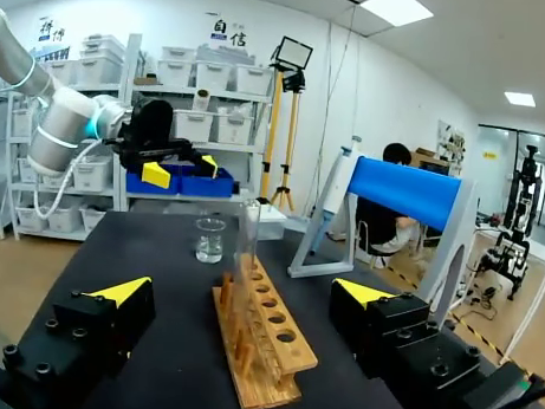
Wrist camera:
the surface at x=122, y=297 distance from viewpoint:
2.8 inches.
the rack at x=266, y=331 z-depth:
9.4 inches.
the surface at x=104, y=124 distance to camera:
14.8 inches.
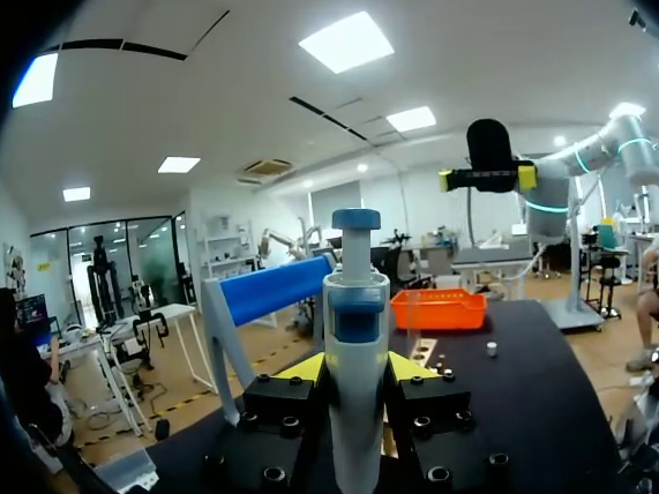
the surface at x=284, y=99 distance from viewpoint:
90.3 inches.
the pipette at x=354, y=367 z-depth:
3.5 inches.
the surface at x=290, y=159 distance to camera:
167.2 inches.
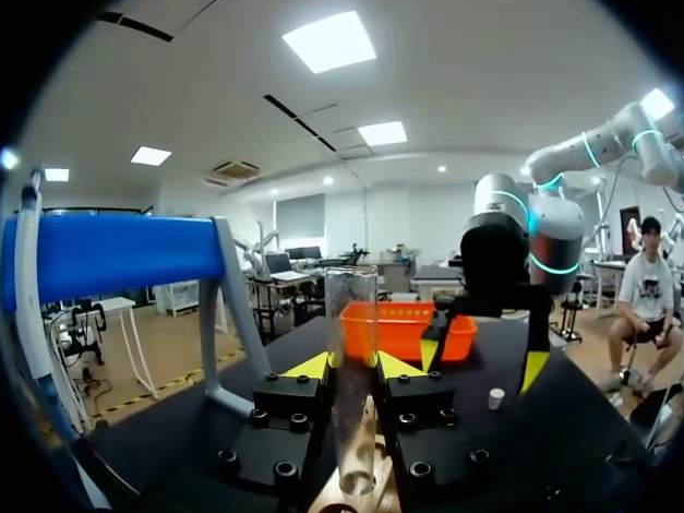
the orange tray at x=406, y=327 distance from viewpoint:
16.0 inches.
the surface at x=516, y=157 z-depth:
112.4 inches.
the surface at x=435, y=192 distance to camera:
186.7 inches.
